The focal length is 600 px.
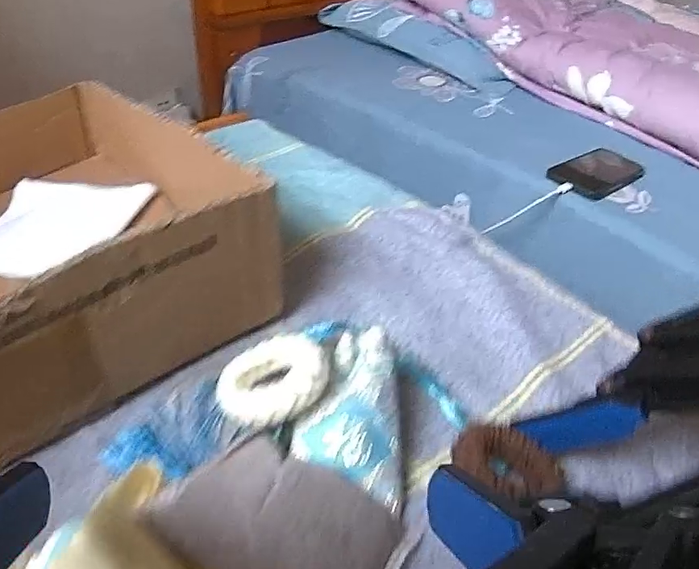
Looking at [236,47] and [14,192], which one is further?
[236,47]

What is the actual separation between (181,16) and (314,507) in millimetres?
1191

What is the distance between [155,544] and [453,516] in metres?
0.091

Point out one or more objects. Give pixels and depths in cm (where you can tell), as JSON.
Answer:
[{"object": "purple quilt", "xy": [651, 67], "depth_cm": 81.0}, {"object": "white cable", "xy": [528, 210]}, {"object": "white cloth", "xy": [47, 229], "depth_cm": 31.9}]

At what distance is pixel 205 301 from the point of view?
0.840ft

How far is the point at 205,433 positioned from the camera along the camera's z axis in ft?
0.768

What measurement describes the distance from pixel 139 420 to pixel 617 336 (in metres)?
0.249

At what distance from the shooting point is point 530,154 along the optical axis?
2.470ft

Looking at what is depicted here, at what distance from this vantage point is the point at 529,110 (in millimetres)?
881

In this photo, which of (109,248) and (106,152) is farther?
(106,152)

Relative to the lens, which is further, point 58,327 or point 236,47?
point 236,47

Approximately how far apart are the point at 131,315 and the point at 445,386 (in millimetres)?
142

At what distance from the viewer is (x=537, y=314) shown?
1.031 ft

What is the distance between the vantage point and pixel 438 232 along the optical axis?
361mm

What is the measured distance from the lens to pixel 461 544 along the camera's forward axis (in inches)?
4.98

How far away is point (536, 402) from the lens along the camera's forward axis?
26.1cm

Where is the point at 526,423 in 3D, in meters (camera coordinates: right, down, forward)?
(0.070, 0.052, 0.220)

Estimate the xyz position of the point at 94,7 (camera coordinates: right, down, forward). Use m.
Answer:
(-0.467, -0.547, 0.999)
